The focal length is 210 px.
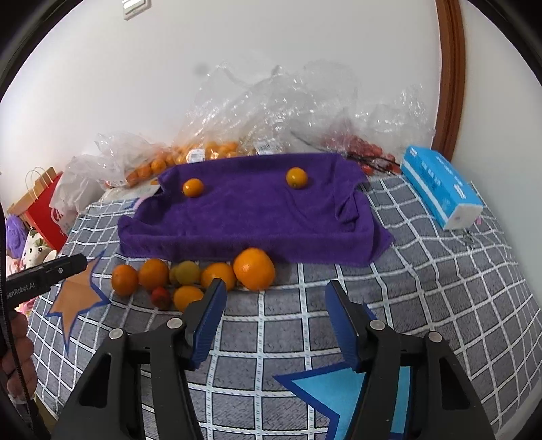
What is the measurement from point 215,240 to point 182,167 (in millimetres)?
237

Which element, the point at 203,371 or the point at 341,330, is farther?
the point at 203,371

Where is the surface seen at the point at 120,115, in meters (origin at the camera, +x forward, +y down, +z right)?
(0.417, -0.336, -0.454)

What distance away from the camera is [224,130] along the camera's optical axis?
16.23 inches

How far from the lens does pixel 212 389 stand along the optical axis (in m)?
0.135

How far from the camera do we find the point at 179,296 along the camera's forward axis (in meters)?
0.187

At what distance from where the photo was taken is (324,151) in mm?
372

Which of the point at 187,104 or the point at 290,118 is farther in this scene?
the point at 187,104

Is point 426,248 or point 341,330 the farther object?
point 426,248

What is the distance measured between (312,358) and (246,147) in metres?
0.370

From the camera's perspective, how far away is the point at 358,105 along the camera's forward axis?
0.410m

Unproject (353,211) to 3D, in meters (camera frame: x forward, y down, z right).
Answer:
(0.248, -0.023, 0.098)

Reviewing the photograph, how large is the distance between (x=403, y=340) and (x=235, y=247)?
0.191 m

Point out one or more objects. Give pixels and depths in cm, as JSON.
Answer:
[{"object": "largest orange", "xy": [254, 269], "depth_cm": 19.8}, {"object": "blue tissue pack", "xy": [440, 190], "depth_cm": 22.9}, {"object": "purple towel", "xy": [251, 217], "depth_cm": 29.3}]

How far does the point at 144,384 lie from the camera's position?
0.429 ft

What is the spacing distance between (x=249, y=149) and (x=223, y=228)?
0.188 m

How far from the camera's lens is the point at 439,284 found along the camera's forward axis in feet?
0.586

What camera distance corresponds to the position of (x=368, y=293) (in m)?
0.190
